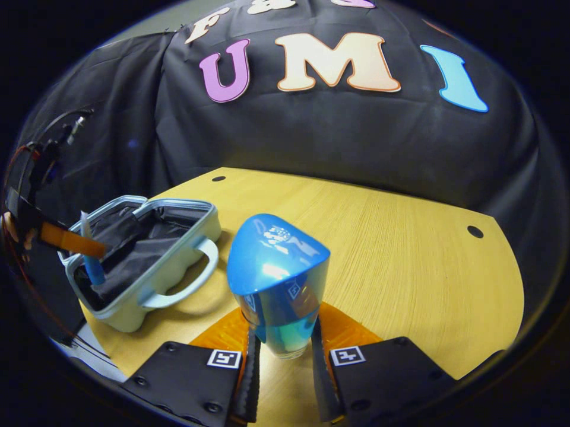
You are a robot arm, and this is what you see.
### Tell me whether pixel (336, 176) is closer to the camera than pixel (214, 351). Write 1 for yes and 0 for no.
0

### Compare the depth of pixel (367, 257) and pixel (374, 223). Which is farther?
Pixel (374, 223)

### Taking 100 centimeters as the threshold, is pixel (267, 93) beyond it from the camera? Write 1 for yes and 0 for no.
0

